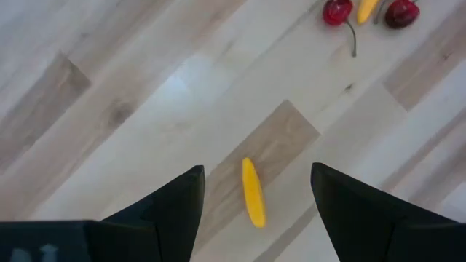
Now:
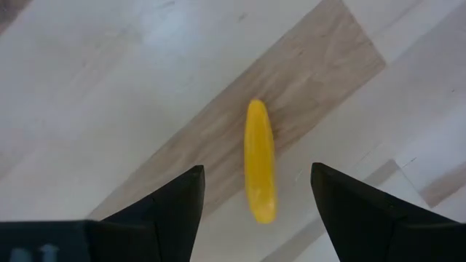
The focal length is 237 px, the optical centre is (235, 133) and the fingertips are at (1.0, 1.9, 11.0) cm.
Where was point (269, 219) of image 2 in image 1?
[263, 224]
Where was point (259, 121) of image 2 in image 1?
[250, 169]
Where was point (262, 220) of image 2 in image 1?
[258, 225]
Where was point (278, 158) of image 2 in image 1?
[264, 189]
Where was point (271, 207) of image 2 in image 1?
[263, 217]
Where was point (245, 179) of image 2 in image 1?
[245, 201]
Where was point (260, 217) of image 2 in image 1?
[257, 224]
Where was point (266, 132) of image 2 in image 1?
[254, 174]
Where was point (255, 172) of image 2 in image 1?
[249, 198]
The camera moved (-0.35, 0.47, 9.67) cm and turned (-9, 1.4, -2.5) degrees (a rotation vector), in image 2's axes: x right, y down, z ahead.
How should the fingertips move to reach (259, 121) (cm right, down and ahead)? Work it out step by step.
Match in image 1: (250, 169)
Lens distortion: small, but the parallax is too slight for a reliable depth
Estimated depth: about 10.9 cm
Right of the camera = (x - centre x) * depth / focal length = (259 - 235) * 10.9 / 237 = 1.1 cm
Down from the camera = (y - centre y) * depth / focal length = (121 - 133) * 10.9 / 237 = -0.6 cm
From the fingertips = (right, down, depth) - fingertips = (1.1, -0.6, 10.9) - (1.0, 1.9, 11.0) = (0.1, -2.5, -0.1) cm
If I closed now, would that point be between the fingertips? no
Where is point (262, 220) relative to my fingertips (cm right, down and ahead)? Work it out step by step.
Match in image 1: (258, 225)
Lens distortion: small
Without the rotation = (258, 225) rotated by (9, -1.4, 2.5) degrees = (248, 185)
Parallax in y = 185 - 220 = -35 px
Pixels from centre = 185 - 133 = 52 px
Depth = (focal length * move down - pixels from centre * move ahead) / parallax = (237 * 0.47 - 52 * 9.67) / (-35) = (111.39 - 502.84) / (-35) = -391.45 / (-35) = 11.2 cm
Right of the camera = (x - centre x) * depth / focal length = (262 - 235) * 11.2 / 237 = 1.3 cm
Down from the camera = (y - centre y) * depth / focal length = (220 - 133) * 11.2 / 237 = 4.1 cm
From the fingertips = (right, down, depth) - fingertips = (1.3, 4.1, 11.2) - (1.0, 1.9, 11.0) = (0.3, 2.2, 0.2) cm
If I closed now, would that point be between the fingertips? no
